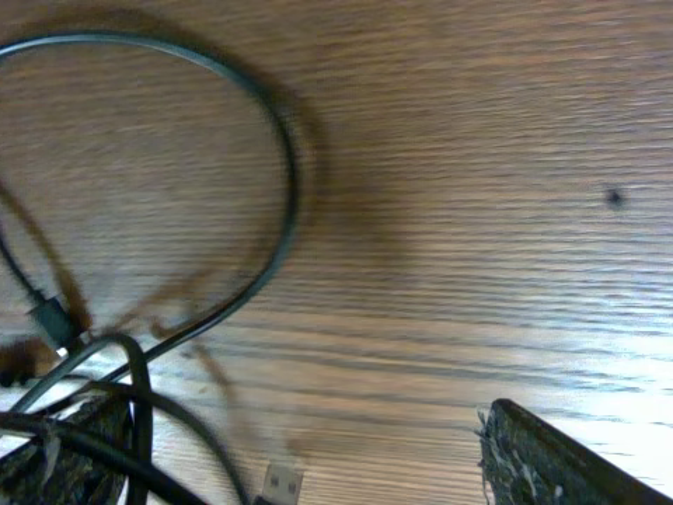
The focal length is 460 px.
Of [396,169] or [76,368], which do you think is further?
[76,368]

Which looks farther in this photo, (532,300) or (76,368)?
(76,368)

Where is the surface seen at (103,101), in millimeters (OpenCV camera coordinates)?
(-67, -43, 127)

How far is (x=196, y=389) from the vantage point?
15.3 centimetres

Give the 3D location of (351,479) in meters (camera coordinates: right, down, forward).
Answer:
(0.005, 0.076, 0.153)

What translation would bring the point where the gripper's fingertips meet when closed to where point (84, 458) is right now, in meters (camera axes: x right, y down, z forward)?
(-0.036, -0.001, -0.022)

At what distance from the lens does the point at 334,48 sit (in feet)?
0.37

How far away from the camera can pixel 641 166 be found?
0.11 meters

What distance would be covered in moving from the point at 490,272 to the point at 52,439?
104mm

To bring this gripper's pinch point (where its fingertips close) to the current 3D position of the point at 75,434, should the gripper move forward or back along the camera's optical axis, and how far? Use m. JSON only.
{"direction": "back", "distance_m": 0.024}

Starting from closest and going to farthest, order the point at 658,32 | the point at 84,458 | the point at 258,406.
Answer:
the point at 84,458 < the point at 658,32 < the point at 258,406

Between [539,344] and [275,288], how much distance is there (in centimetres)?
7.5

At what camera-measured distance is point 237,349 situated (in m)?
0.14

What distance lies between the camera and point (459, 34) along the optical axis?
0.11 metres

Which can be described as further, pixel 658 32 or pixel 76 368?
pixel 76 368

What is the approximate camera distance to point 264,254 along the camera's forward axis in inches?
5.22

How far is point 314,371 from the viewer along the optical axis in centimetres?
14.2

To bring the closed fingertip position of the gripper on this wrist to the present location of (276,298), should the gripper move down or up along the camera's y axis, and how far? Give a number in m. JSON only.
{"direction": "up", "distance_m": 0.021}

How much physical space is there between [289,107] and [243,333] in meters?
0.07

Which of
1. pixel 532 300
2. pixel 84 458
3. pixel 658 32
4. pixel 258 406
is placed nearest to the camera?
pixel 84 458

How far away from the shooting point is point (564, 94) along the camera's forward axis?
10.7 centimetres

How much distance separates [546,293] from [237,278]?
0.09 meters

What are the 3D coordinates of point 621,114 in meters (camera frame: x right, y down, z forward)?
(0.065, -0.032, 0.106)

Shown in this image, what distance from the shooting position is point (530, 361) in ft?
0.42

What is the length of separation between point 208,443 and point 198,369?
0.03 metres

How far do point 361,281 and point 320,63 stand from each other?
0.06 metres

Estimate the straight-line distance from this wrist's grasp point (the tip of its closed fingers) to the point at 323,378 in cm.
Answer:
4.8
